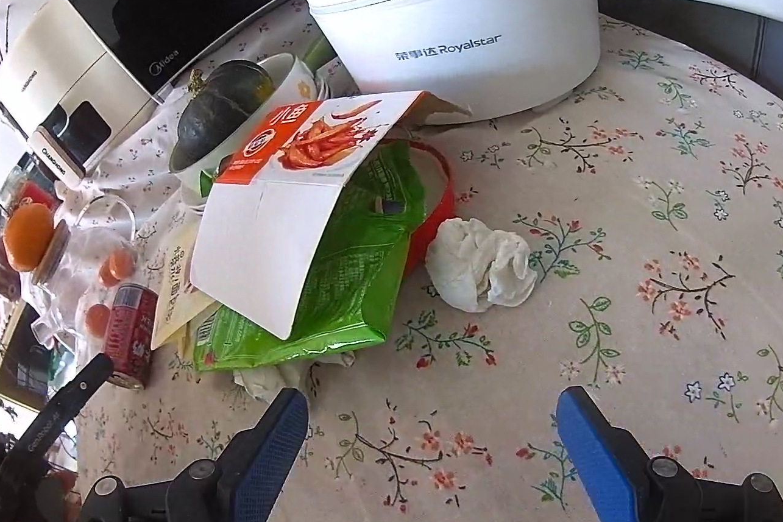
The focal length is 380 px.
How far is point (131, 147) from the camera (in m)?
0.349
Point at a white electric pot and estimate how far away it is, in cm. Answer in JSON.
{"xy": [449, 17], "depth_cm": 16.9}
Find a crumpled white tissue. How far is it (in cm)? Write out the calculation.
Location: (480, 267)
Edge pixels: (427, 250), (534, 288)
Size in pixels = √((534 − 427)² + (288 − 250)²) = 114 px
Real size ≈ 5.6 cm
Distance = focal length × real size ÷ size in pixels = 380 × 5.6 ÷ 114 = 18.7 cm
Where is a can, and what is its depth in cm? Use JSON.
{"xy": [133, 334], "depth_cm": 24.4}
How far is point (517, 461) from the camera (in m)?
0.150
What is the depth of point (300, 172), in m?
0.160
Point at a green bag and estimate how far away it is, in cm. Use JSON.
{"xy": [352, 261], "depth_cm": 16.2}
